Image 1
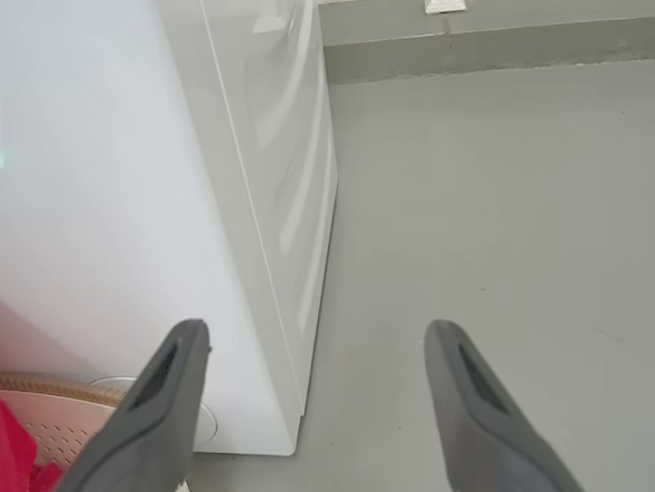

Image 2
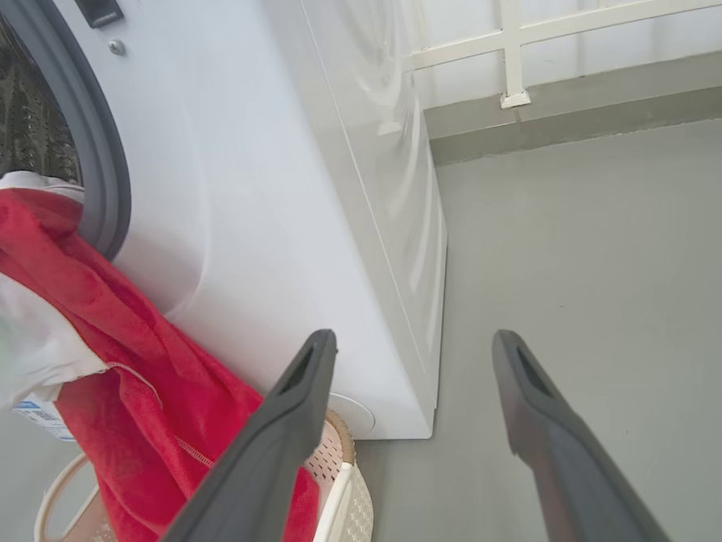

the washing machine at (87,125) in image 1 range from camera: 25.3 centimetres
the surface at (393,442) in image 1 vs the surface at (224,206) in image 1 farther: the surface at (393,442) in image 1
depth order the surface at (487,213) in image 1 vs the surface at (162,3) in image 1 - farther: the surface at (487,213) in image 1
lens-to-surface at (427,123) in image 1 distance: 88.1 centimetres
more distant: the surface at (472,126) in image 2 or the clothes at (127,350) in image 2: the surface at (472,126) in image 2
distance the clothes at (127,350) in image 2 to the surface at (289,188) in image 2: 18.4 centimetres
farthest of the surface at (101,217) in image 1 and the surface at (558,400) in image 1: the surface at (558,400) in image 1
